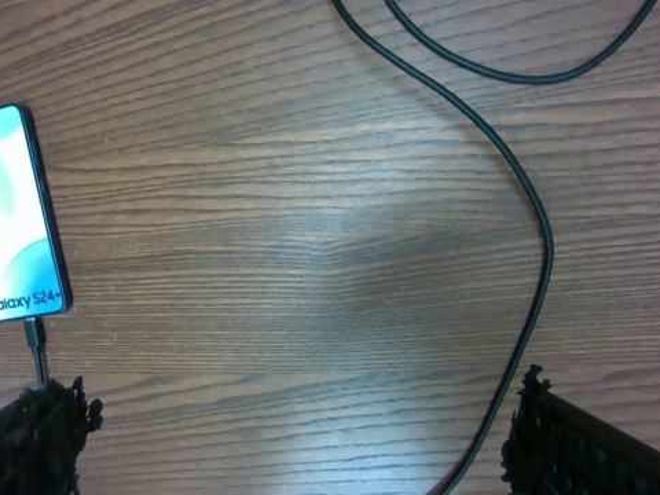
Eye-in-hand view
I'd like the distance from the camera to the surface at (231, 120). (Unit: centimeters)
Estimated at 29.9cm.
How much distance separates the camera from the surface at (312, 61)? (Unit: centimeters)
Its depth is about 28.8cm.
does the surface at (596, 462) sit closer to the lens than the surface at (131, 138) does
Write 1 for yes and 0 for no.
1
